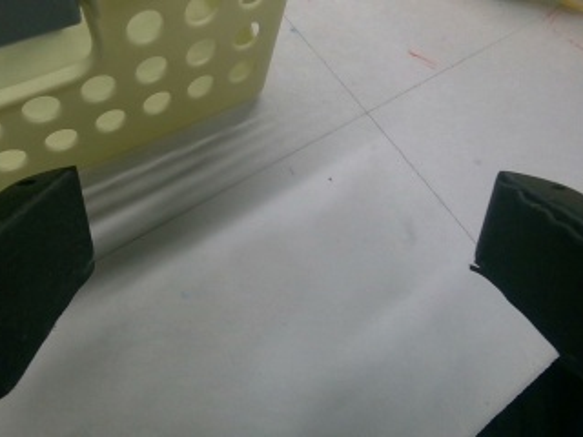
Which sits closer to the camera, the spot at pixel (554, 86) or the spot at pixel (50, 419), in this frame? The spot at pixel (50, 419)
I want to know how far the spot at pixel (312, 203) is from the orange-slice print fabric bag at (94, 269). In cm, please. I don't see the orange-slice print fabric bag anywhere in the frame.
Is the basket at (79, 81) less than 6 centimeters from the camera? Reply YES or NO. NO
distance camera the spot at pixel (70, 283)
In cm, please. Around 7.5 centimeters
